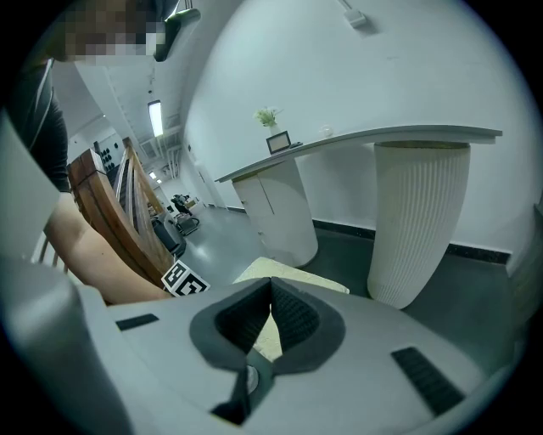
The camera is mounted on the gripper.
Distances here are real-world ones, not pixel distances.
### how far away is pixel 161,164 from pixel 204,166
2.96 m

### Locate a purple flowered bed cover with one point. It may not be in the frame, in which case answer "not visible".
not visible

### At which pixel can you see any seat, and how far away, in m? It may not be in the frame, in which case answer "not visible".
293,273, 0.37 m

